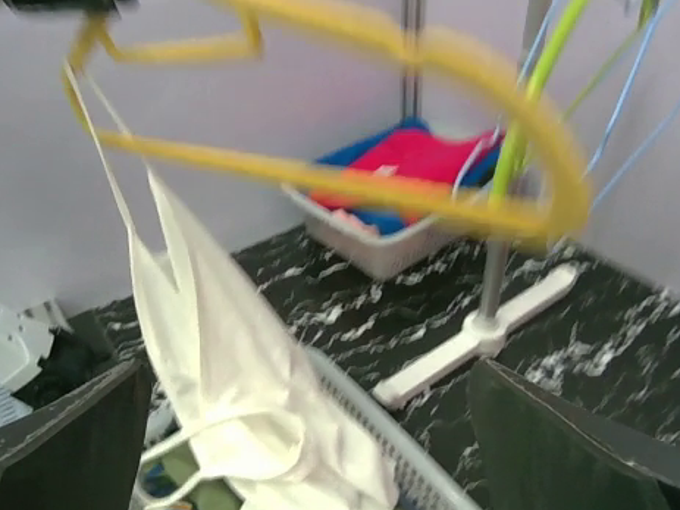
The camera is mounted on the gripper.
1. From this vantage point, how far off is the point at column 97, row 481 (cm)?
11
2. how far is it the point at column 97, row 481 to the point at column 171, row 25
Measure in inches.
33
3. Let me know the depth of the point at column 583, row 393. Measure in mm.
702
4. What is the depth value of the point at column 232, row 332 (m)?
0.45
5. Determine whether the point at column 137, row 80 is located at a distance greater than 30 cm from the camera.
yes
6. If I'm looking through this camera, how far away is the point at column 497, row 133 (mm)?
920
